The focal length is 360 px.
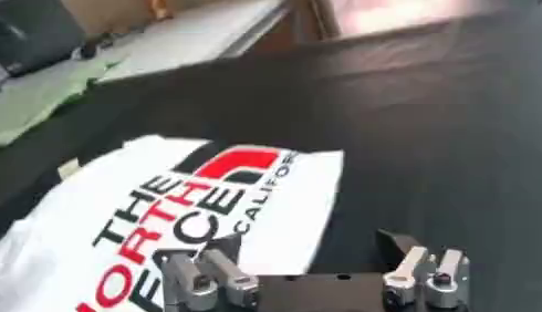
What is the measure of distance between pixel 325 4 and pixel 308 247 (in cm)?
89.4

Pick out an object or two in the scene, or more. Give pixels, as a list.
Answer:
- printed shirt [158, 227]

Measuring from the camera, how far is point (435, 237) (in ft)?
0.704

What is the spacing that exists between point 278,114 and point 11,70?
150.8 cm

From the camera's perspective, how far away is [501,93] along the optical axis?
0.295m

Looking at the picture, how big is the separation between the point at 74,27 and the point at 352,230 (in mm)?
1500

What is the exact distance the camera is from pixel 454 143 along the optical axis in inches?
10.64

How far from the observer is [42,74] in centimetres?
133.1

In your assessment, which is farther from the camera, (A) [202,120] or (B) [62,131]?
(B) [62,131]

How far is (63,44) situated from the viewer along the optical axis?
140.2 centimetres

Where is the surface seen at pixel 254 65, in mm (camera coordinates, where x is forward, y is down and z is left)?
(583, -145, 25)

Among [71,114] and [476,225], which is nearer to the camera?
[476,225]

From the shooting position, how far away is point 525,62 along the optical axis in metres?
0.316

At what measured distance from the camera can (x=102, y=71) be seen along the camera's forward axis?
0.957 m

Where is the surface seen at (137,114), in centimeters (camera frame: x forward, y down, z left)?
(60.5, -6.8, 21.8)

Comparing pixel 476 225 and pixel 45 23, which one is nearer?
pixel 476 225

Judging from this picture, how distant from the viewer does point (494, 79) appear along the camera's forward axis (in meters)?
0.313

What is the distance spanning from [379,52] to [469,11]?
8.212 feet
